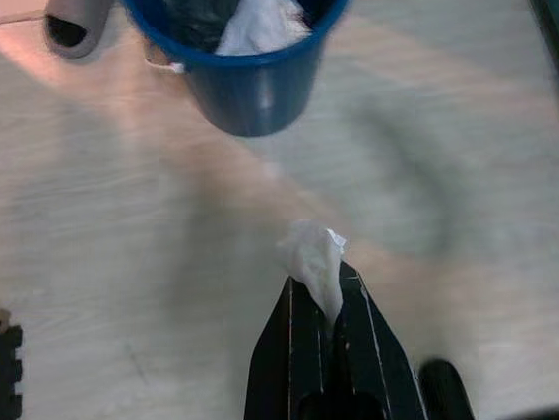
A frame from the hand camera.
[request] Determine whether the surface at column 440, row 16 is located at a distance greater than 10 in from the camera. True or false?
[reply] True.
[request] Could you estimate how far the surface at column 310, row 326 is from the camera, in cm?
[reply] 7.7 cm, roughly.
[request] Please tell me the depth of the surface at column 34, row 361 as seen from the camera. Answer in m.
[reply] About 0.598 m from the camera.
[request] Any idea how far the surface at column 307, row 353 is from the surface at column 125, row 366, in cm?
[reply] Estimated: 59.6 cm.
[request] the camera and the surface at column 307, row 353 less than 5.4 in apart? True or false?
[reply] True.
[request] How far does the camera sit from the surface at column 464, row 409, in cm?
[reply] 54.7 cm.
